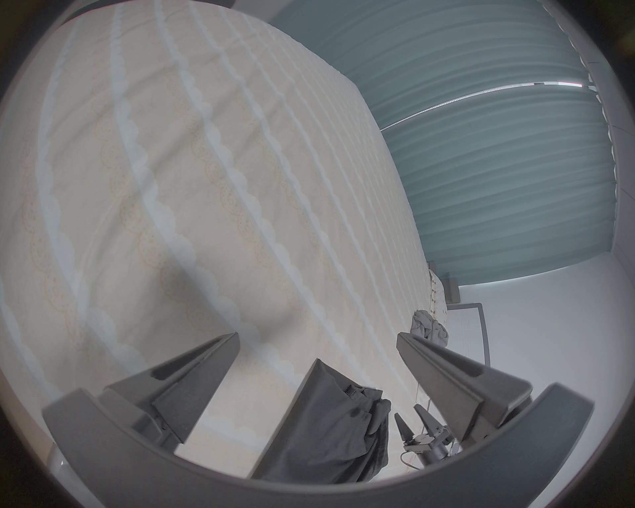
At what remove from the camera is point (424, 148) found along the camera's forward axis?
1.05 m

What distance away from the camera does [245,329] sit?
5.24 inches

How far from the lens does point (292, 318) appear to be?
0.17 metres

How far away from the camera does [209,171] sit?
0.417ft

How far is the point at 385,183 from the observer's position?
60.1cm

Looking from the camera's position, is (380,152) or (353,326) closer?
(353,326)

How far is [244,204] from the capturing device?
15.2 cm

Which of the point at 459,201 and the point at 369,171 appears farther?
the point at 459,201

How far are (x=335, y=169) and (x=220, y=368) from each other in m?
0.32

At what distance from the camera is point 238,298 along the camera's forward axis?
13.4 cm

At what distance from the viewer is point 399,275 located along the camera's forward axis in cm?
50.4

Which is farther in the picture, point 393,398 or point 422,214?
point 422,214

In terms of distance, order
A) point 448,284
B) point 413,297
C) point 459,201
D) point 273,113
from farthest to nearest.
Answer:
1. point 448,284
2. point 459,201
3. point 413,297
4. point 273,113

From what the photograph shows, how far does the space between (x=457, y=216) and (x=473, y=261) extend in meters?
0.52

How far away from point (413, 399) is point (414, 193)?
1434mm

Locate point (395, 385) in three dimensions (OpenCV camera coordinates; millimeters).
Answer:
(221, 366, 382)

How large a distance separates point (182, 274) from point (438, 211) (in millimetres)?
1676

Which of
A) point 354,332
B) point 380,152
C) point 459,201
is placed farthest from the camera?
point 459,201

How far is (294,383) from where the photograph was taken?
157 mm

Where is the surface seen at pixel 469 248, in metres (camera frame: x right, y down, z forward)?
(1.431, -0.056, 1.272)

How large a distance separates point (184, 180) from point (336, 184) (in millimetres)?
237

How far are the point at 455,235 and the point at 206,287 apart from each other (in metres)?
1.80

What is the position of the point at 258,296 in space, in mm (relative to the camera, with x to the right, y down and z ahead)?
(-52, 38, 149)
